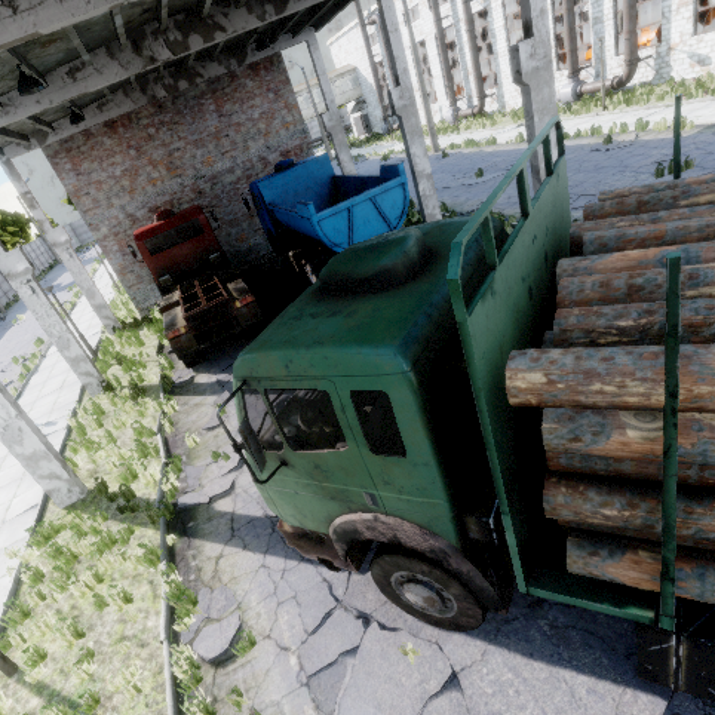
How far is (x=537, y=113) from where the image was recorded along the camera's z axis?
35.9 ft

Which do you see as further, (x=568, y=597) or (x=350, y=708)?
(x=350, y=708)

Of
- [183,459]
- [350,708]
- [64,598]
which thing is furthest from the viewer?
[183,459]

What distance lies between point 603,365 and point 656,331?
0.50 meters

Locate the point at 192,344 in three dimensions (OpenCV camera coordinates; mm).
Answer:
(-4889, -322, 13636)

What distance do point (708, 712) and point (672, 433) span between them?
133 inches

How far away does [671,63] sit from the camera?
88.4ft

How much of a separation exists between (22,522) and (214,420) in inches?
185

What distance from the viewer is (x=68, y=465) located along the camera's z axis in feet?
35.2

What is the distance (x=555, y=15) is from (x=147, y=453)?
118ft

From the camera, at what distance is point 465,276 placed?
432cm

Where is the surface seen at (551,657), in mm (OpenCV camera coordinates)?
(1897, 2986, 4643)

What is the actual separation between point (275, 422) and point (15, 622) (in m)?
6.70

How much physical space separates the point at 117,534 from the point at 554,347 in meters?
8.24

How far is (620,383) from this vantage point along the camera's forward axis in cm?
248

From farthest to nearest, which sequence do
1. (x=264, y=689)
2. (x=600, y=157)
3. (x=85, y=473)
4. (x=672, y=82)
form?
(x=672, y=82) > (x=600, y=157) > (x=85, y=473) > (x=264, y=689)

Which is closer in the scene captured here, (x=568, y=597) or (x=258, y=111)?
(x=568, y=597)

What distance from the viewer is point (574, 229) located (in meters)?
4.14

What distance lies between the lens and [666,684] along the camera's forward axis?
3640 mm

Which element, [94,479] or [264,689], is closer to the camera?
[264,689]

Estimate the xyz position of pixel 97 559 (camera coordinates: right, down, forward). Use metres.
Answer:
(-4.45, 3.47, 7.55)

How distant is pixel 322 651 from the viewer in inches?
209

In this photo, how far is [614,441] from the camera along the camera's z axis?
8.72 ft
